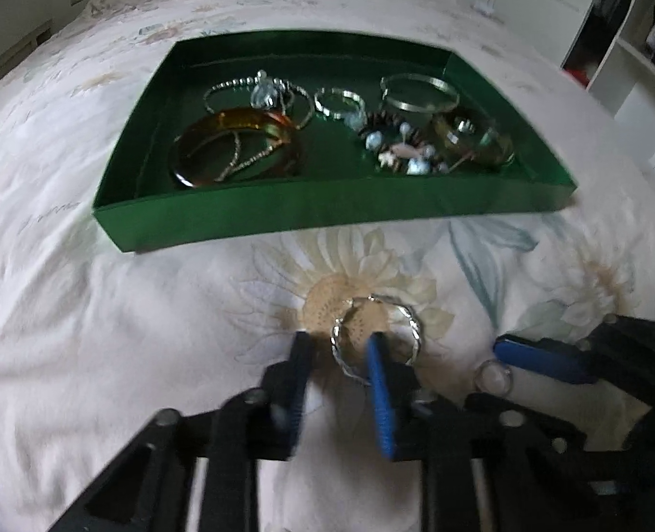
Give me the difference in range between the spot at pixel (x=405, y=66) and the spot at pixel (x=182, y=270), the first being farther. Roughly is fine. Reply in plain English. The camera's distance to the spot at pixel (x=405, y=66) is greater than its distance to the spot at pixel (x=182, y=270) by 0.14 meters.
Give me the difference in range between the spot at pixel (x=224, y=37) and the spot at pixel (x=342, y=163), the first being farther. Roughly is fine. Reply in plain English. The camera's distance to the spot at pixel (x=224, y=37) is greater than its distance to the spot at pixel (x=342, y=163) by 0.04 meters.
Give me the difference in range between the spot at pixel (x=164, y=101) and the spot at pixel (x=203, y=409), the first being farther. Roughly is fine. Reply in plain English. The camera's distance to the spot at pixel (x=164, y=101) is greater than its distance to the spot at pixel (x=203, y=409) by 0.08 meters.
